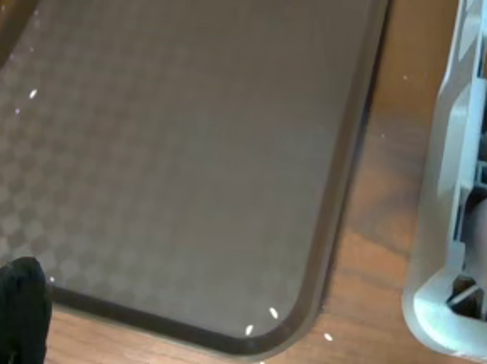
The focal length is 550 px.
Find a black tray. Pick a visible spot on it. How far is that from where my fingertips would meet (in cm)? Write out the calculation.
Where the fingertips would meet: at (304, 303), depth ~ 9.5 cm
Black tray: at (140, 155), depth ~ 39.4 cm
Ahead = object depth - fingertip depth = 39.4 - 9.5 = 29.9 cm
Right of the fingertips ~ -11.9 cm
Down from the fingertips ~ 0.3 cm
Distance = sqrt(ahead**2 + right**2 + down**2) = sqrt(29.9**2 + (-11.9)**2 + 0.3**2) = 32.2 cm
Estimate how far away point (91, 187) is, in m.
0.385
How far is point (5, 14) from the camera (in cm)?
44.4
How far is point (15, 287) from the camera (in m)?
0.084
